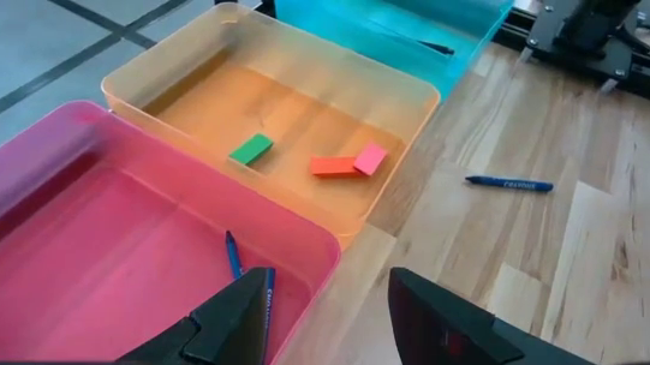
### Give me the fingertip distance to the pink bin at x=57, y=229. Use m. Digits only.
0.296

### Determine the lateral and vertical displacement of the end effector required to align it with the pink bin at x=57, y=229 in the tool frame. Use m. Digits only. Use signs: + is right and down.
[-0.210, 0.061]

